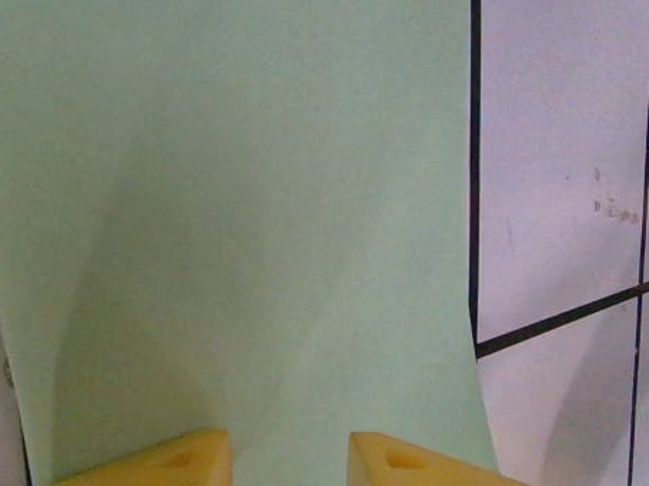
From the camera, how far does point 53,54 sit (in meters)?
0.071

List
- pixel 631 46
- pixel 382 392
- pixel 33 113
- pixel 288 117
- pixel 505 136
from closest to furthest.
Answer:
1. pixel 33 113
2. pixel 288 117
3. pixel 382 392
4. pixel 505 136
5. pixel 631 46

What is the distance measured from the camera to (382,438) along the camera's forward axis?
0.284 ft

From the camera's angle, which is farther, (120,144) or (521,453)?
(521,453)

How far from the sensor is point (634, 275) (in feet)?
0.658

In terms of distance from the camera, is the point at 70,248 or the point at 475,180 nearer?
the point at 70,248

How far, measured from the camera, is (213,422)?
0.300 ft

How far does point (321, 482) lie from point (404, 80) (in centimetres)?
8.1

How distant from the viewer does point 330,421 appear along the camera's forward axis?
0.110m

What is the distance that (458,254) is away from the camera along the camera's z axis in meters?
0.132

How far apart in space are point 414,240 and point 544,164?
55mm

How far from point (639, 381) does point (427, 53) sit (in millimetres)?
160

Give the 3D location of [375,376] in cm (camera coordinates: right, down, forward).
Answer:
(1.0, 2.8, 11.7)

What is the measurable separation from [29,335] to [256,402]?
41 mm

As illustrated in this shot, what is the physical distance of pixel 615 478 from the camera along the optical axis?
206mm

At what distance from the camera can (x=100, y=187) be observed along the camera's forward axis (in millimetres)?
76

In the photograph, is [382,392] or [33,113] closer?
[33,113]

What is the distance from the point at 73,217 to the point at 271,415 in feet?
0.162

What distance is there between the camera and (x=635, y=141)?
192 millimetres

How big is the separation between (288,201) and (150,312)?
0.031 meters

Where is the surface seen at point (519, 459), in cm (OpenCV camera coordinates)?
(5.4, 6.0, 16.0)

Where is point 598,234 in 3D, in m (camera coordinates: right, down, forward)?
(0.084, -0.003, 0.180)

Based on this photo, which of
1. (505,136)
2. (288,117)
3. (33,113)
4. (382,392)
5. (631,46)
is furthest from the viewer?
(631,46)
